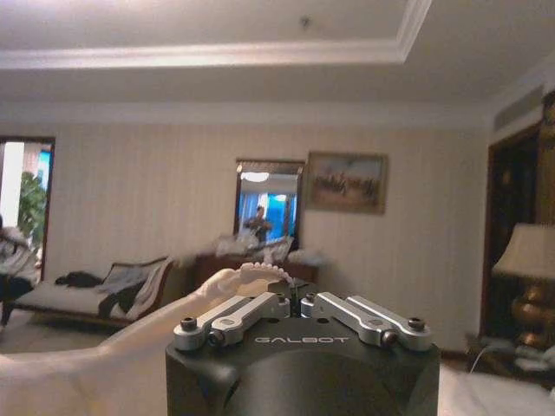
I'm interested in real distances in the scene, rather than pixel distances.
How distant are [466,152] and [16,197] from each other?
5524mm

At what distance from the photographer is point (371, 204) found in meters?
3.533

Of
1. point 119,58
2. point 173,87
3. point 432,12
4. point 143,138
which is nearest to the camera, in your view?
point 432,12

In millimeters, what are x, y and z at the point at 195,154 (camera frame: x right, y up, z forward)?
(-891, 635, 3884)

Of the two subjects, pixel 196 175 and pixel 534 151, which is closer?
pixel 534 151

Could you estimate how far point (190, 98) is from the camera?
372.1 centimetres

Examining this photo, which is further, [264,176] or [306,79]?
[264,176]

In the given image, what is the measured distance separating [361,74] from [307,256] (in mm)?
1663

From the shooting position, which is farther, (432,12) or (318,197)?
(318,197)

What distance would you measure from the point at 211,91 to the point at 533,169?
3.055 m

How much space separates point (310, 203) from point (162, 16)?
2.161m

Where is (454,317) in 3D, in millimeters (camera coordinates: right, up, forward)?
(1811, -1076, 3363)

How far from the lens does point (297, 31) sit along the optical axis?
8.079 ft

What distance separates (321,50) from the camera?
265.1 centimetres

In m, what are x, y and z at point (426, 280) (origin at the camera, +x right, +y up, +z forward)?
(1.547, -0.713, 3.422)

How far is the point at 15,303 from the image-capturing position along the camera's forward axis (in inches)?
130.27

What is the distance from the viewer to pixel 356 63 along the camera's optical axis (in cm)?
265.3

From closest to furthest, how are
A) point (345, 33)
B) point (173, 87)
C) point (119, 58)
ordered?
point (345, 33)
point (119, 58)
point (173, 87)

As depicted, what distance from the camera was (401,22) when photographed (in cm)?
227.9

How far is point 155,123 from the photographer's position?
3987mm

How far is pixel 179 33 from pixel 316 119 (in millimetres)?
1644

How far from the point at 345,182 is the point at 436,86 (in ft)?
3.991

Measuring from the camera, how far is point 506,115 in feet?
9.931
